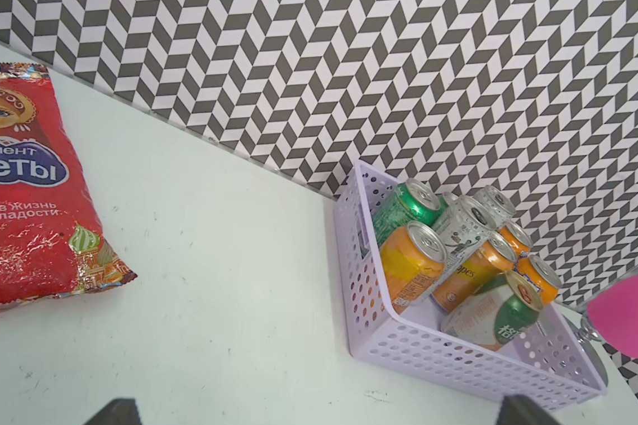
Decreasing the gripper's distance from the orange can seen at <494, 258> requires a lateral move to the right.
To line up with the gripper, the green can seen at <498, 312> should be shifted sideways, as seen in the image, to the left.
